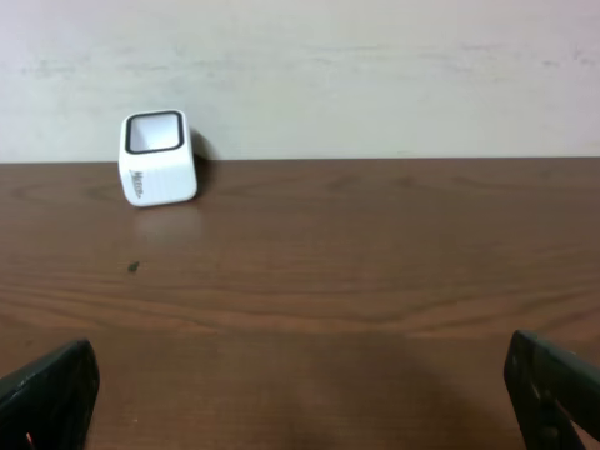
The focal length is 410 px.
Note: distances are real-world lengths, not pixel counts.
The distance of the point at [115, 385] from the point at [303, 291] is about 160 millimeters.
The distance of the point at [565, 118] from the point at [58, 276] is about 633 millimeters.
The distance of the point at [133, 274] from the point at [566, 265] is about 403 millimeters.
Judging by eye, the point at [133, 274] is 385 millimeters from the camera.
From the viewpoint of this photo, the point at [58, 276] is 385 millimeters away.
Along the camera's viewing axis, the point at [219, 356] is 298 millimeters out.
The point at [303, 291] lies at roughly 355 millimeters from the camera.
